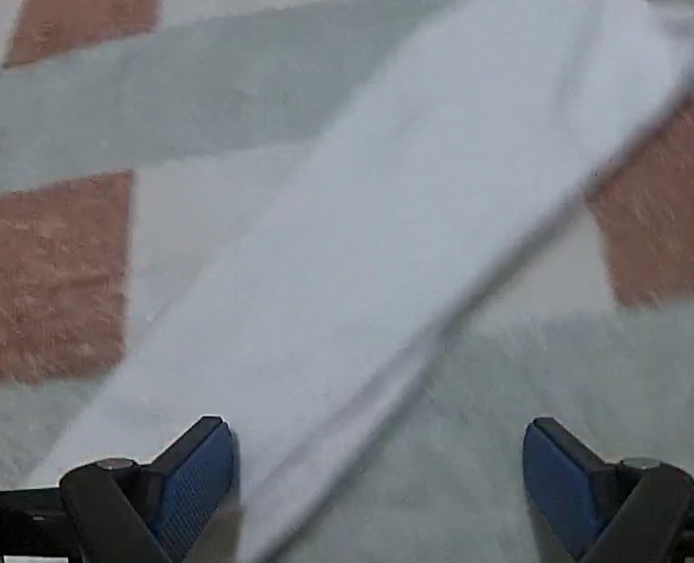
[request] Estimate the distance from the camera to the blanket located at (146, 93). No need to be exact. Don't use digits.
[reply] Twenty-three centimetres
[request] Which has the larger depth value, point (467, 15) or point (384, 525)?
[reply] Point (467, 15)
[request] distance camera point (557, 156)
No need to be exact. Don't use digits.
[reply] Nineteen centimetres
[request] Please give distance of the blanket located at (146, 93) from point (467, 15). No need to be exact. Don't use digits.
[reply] Eleven centimetres
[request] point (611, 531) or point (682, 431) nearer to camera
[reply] Point (611, 531)
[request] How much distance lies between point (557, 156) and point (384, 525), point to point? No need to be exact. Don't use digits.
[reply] Eleven centimetres
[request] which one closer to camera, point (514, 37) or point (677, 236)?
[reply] Point (677, 236)
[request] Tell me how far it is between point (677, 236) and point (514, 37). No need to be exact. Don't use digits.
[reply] Eight centimetres
